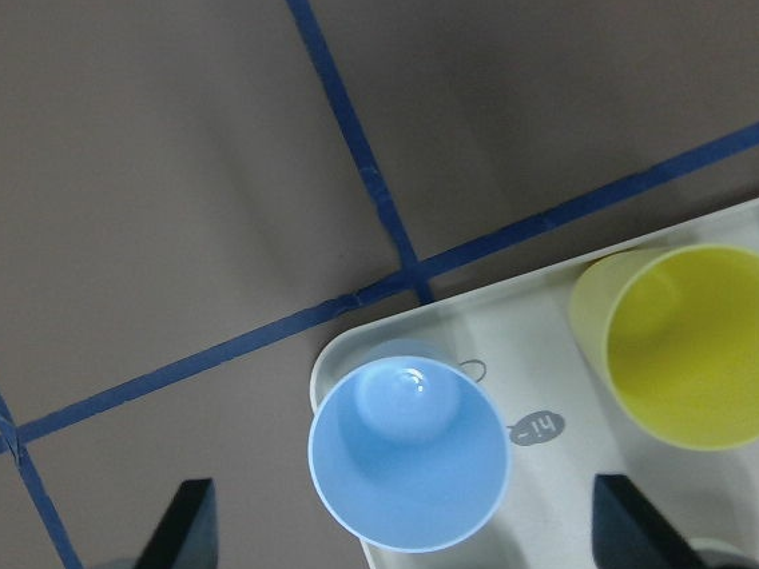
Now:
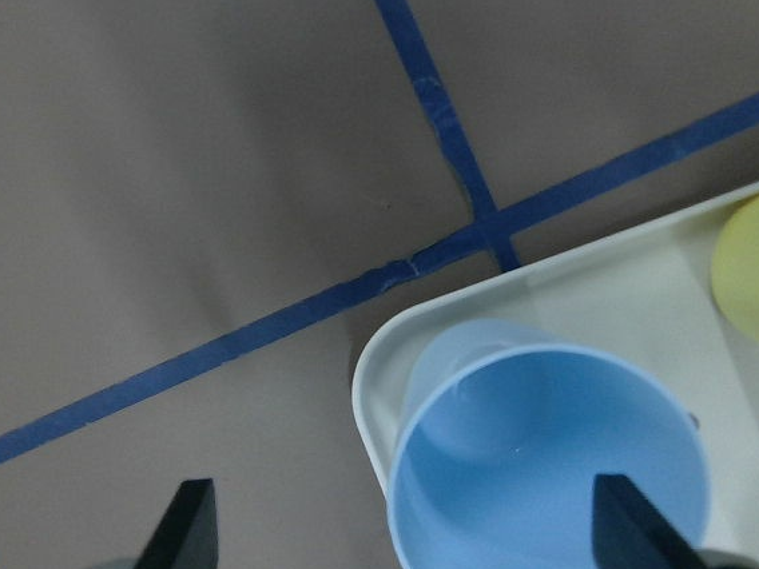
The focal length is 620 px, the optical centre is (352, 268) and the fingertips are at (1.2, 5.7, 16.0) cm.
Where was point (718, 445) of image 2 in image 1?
[580, 441]
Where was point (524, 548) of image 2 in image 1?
[414, 497]
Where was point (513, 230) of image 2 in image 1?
[430, 276]
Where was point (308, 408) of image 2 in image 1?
[280, 397]
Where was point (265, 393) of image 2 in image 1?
[250, 385]
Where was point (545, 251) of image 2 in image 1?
[452, 291]
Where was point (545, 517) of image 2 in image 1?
[433, 478]
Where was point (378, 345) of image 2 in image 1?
[329, 354]
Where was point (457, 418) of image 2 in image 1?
[384, 407]
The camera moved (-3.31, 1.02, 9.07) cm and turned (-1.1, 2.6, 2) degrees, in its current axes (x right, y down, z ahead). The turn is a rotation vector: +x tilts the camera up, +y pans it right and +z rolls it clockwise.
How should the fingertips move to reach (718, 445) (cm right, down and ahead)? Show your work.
Match in image 1: (580, 441)
Lens distortion: small
Corrected for the turn = (580, 441) rotated by (1.1, -2.6, -2) degrees = (553, 418)
Parallax in x = 553 - 718 = -165 px
Pixels from centre = 553 - 352 = 201 px
Depth = (focal length · move right - pixels from centre · move ahead) / parallax = (620 · (-3.31) - 201 · 9.07) / (-165) = (-2052.2 - 1823.07) / (-165) = -3875.27 / (-165) = 23.5 cm
Right of the camera = (x - centre x) · depth / focal length = (718 - 352) · 23.5 / 620 = 13.9 cm
Down from the camera = (y - centre y) · depth / focal length = (445 - 268) · 23.5 / 620 = 6.7 cm
Offset = (right, down, depth) - fingertips = (13.9, 6.7, 23.5) - (1.2, 5.7, 16.0) = (12.7, 1.0, 7.5) cm
If I closed now, would that point be between the fingertips? no
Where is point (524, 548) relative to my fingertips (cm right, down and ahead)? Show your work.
Match in image 1: (414, 497)
Lens distortion: small
Corrected for the turn = (414, 497) rotated by (1.1, -2.6, -2) degrees = (393, 481)
Parallax in x = 393 - 524 = -131 px
Pixels from centre = 393 - 352 = 41 px
Depth = (focal length · move right - pixels from centre · move ahead) / parallax = (620 · (-3.31) - 41 · 9.07) / (-131) = (-2052.2 - 371.87) / (-131) = -2424.07 / (-131) = 18.5 cm
Right of the camera = (x - centre x) · depth / focal length = (524 - 352) · 18.5 / 620 = 5.1 cm
Down from the camera = (y - centre y) · depth / focal length = (548 - 268) · 18.5 / 620 = 8.4 cm
Offset = (right, down, depth) - fingertips = (5.1, 8.4, 18.5) - (1.2, 5.7, 16.0) = (3.9, 2.7, 2.5) cm
If I closed now, would that point be between the fingertips? no
